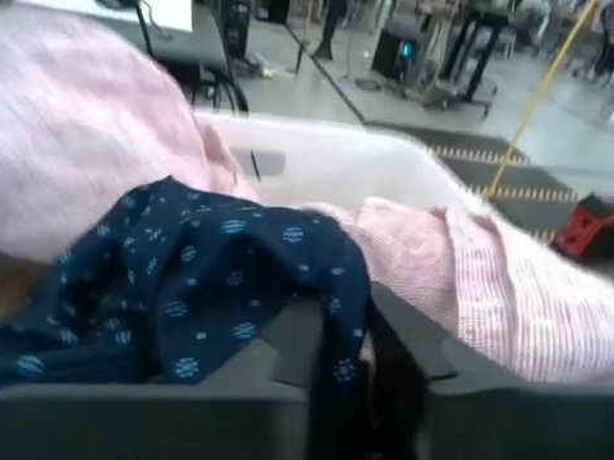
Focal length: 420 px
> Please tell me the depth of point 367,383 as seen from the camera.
9.1 cm
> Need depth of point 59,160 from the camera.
15.8 cm
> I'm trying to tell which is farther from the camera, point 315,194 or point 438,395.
point 315,194
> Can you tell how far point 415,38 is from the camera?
399.3 cm
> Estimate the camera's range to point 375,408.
8.8 cm
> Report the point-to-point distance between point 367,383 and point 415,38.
444.9 cm
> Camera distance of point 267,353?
6.7 cm
